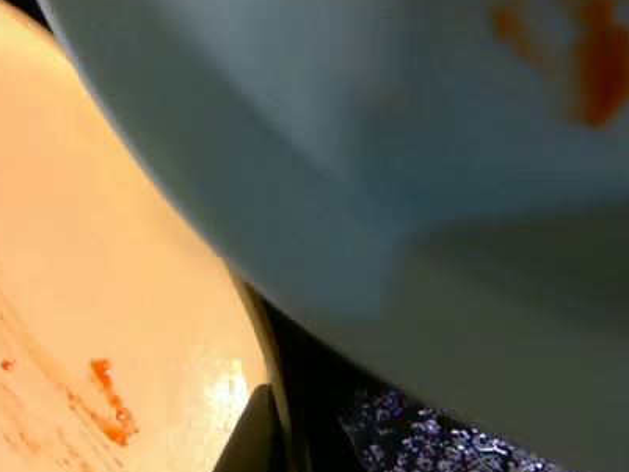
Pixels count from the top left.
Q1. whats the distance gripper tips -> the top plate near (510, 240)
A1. About 5.3 centimetres from the top plate near (510, 240).

